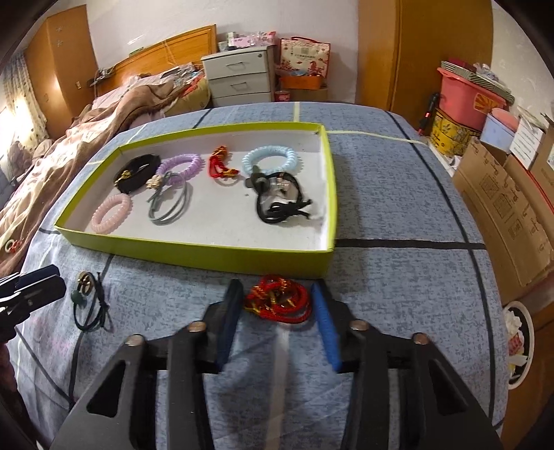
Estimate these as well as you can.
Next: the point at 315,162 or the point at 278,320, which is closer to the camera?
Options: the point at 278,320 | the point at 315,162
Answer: the point at 278,320
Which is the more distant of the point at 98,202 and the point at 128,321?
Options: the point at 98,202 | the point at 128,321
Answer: the point at 98,202
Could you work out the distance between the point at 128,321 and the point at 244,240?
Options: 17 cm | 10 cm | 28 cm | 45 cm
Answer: 10 cm
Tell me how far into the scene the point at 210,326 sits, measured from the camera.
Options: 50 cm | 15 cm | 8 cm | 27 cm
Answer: 8 cm
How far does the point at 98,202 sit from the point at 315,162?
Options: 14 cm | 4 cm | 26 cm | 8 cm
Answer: 26 cm
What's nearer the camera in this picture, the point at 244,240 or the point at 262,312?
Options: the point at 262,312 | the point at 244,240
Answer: the point at 262,312
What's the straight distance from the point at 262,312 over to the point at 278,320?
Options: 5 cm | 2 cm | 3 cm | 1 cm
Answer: 1 cm
